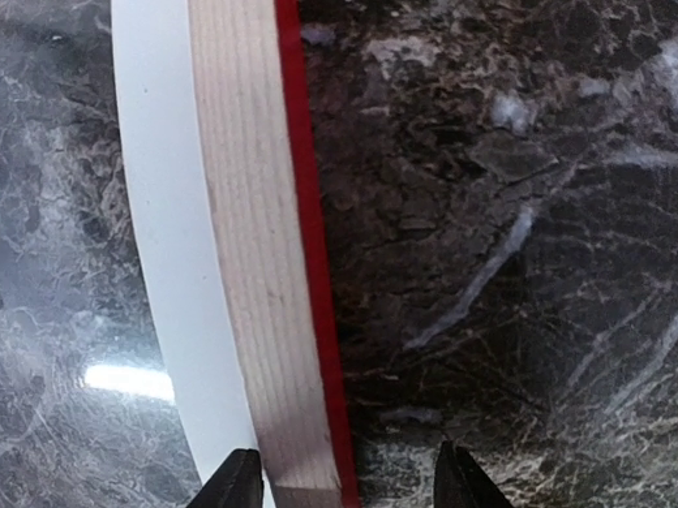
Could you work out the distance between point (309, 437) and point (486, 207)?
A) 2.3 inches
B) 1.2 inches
A)
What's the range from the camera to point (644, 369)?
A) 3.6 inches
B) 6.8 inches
A)
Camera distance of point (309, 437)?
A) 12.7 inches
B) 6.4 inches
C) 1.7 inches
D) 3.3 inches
D)
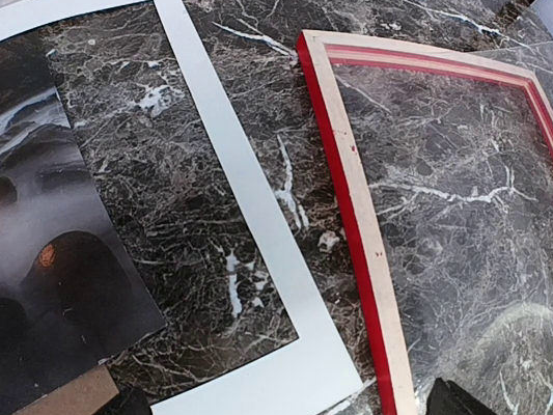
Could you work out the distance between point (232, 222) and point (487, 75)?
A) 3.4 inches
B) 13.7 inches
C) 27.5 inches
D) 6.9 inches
B)
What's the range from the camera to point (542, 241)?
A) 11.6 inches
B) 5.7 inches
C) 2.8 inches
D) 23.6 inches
A)
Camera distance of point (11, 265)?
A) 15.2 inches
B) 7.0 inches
B)
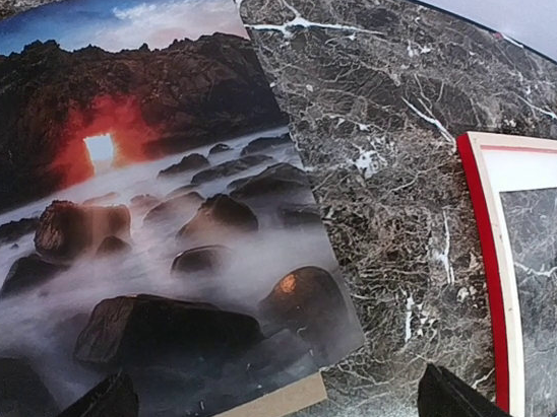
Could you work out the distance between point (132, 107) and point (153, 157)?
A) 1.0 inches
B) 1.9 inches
B)
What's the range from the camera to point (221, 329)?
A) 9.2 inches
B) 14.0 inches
A)
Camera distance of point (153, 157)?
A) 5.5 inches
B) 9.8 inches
B)
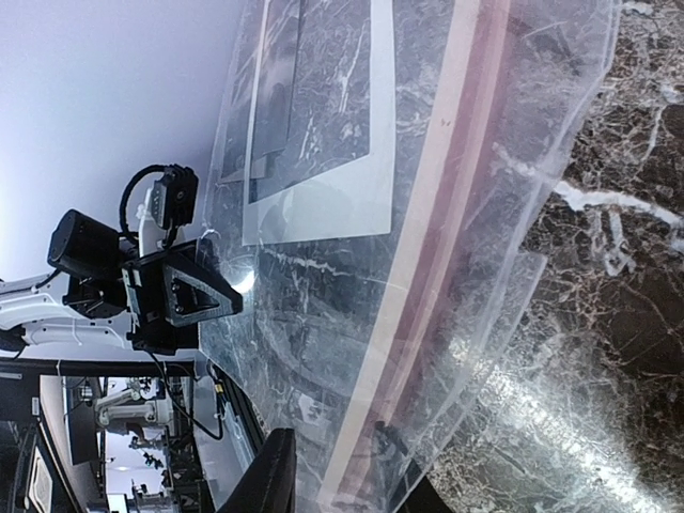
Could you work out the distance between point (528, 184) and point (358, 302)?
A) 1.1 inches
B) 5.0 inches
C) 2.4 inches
B)
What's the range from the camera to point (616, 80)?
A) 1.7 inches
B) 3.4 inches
B)
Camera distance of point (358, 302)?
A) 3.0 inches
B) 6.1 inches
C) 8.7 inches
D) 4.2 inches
C)
